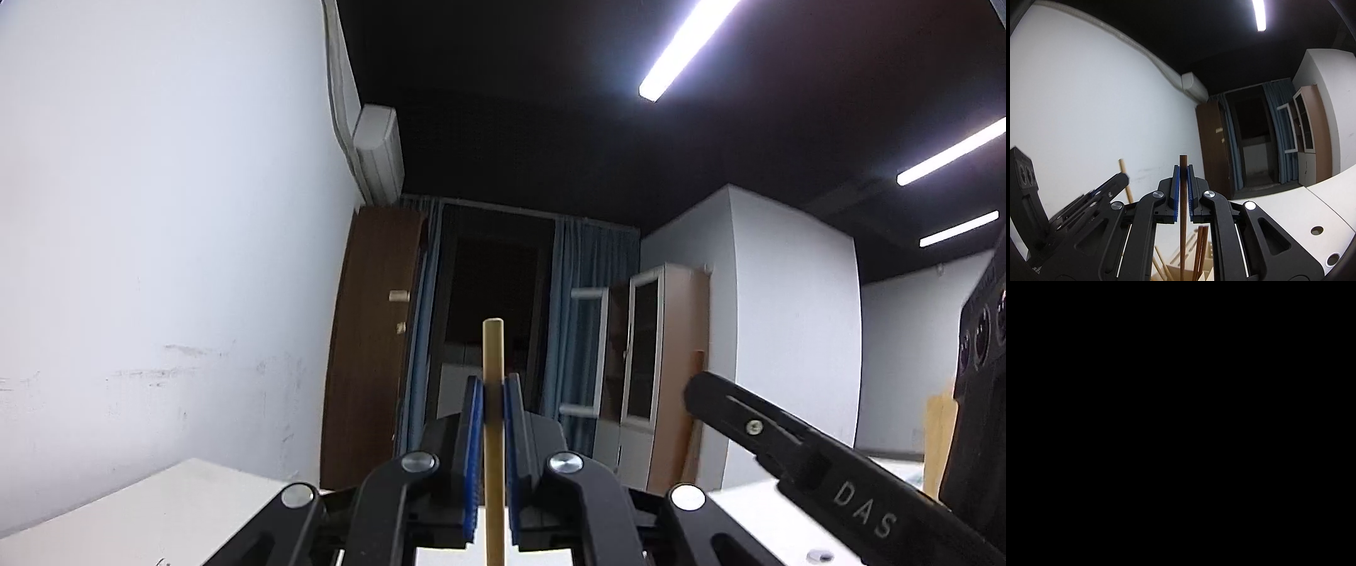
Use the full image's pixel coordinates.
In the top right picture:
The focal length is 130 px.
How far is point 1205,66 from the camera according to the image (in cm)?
220.1

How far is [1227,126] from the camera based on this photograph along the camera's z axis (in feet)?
9.222

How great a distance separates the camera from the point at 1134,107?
3.565ft

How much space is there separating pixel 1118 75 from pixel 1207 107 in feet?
5.310

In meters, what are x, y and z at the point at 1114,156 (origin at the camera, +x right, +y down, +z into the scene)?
(-0.478, 0.144, 0.834)

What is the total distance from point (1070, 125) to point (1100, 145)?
24.6 centimetres

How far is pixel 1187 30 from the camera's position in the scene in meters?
1.439

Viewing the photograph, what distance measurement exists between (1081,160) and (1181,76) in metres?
1.958

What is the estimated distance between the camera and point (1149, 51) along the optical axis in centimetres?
135.8

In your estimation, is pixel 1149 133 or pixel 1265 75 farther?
pixel 1265 75

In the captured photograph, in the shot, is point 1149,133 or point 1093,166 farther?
point 1149,133

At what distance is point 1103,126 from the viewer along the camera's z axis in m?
0.791

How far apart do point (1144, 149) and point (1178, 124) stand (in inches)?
28.20

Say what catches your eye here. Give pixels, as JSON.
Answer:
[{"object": "holder", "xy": [1175, 272]}]

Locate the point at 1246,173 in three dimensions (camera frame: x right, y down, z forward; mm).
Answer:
(1607, 935, 2978)

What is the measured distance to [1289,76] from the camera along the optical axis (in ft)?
6.953

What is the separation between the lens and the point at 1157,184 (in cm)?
115.6

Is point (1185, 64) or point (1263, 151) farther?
point (1263, 151)
